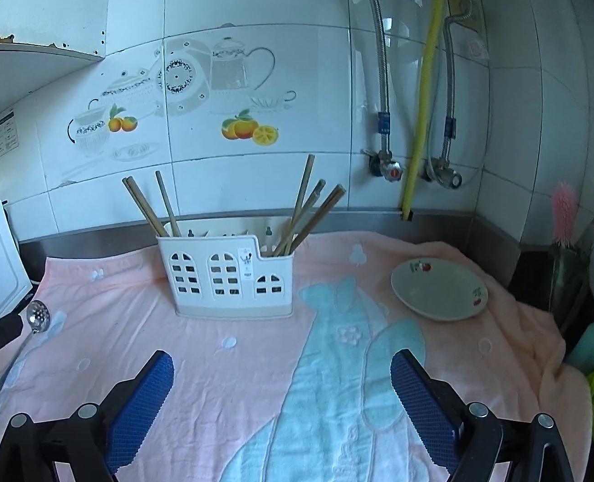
[request] Which is nearer to the camera, would you say: the surface at 119,234 or the white utensil holder @ 231,280?
[reply] I'd say the white utensil holder @ 231,280.
[request] How far back from the lens is the small bowl @ 439,296?
[reply] The camera is 0.453 m from the small bowl @ 439,296.
[request] distance camera the surface at 483,153
[reply] 0.511 m from the camera.
[request] checking depth order, the surface at 177,284 or the surface at 120,442 nearer the camera?
[reply] The surface at 120,442 is nearer.
[request] Depth-wise, which is further back, the surface at 216,289 or the surface at 368,118?
[reply] The farther one is the surface at 368,118.
[request] Say the depth of the surface at 319,287.
[reply] That's 0.498 m.
[request] distance the surface at 216,289 and the small bowl @ 439,296
[reply] About 0.384 m apart.
